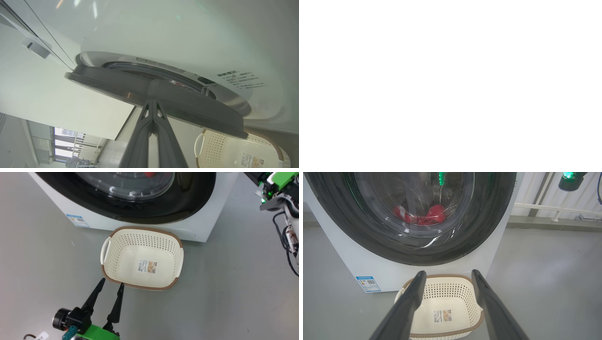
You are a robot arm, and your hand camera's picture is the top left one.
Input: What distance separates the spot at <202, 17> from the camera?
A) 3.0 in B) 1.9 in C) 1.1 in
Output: A
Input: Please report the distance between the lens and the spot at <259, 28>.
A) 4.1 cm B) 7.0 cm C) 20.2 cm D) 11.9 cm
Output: B
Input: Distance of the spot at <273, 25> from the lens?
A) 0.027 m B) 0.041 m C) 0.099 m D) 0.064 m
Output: D
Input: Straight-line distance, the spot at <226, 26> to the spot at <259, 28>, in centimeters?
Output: 2.0 cm.
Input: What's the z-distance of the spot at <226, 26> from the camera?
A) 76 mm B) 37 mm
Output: A
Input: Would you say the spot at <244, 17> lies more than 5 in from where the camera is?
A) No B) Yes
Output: A
